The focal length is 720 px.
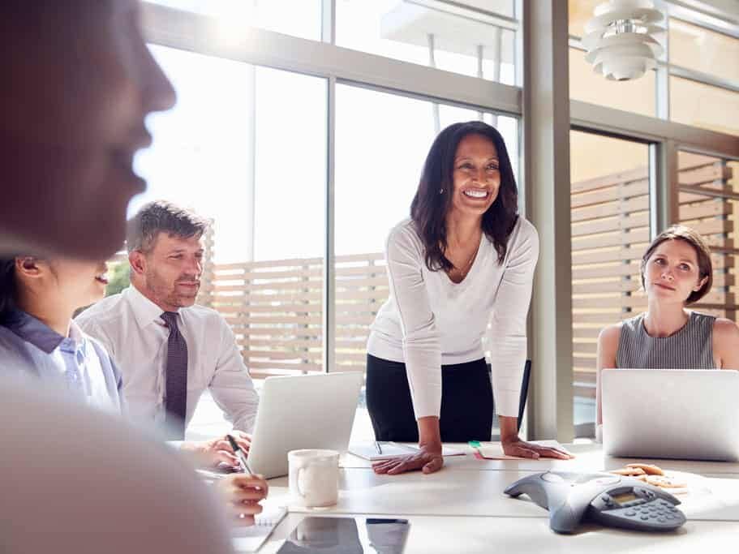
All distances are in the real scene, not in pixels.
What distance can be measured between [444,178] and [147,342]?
0.98 metres

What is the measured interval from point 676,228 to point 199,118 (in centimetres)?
197

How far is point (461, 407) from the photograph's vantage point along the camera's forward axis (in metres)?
2.24

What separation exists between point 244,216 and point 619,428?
216 centimetres

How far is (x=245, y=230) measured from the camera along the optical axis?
341 centimetres

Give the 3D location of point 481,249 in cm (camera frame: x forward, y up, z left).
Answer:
(212, 8, -33)

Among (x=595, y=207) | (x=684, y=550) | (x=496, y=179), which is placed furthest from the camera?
(x=595, y=207)

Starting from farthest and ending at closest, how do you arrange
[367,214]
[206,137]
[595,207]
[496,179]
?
[595,207] > [367,214] > [206,137] > [496,179]

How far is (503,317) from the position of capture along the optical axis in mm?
2014

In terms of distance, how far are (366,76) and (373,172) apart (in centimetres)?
52

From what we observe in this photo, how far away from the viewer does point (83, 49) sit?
218 millimetres

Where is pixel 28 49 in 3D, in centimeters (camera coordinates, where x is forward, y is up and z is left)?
(21, 7, 10)

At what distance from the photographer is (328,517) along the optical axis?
1209 mm

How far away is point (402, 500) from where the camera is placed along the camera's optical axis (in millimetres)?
1324

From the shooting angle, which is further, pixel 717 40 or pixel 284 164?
pixel 717 40

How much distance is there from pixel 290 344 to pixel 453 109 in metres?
1.75

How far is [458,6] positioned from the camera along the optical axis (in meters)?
4.30

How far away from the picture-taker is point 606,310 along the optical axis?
15.9ft

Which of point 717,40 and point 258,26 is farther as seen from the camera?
point 717,40

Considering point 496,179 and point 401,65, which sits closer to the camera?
point 496,179

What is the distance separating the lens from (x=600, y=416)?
2172 mm

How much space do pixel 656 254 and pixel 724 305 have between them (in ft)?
11.3

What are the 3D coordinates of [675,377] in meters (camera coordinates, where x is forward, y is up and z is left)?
(1.64, -0.23, -0.70)
